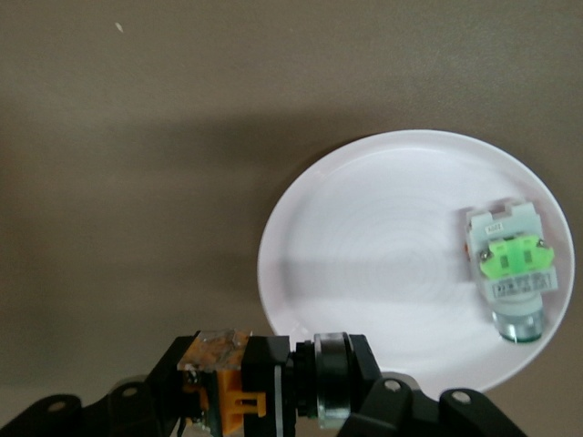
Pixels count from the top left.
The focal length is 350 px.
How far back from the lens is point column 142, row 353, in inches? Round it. Approx. 11 inches.
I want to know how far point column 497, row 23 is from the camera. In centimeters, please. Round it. Approx. 18 centimeters.
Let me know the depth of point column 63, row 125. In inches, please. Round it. Approx. 9 inches.
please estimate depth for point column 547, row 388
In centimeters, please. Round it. Approx. 24 centimeters.
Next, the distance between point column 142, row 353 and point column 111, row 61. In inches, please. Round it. Approx. 9 inches.
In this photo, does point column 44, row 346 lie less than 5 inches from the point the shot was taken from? No.
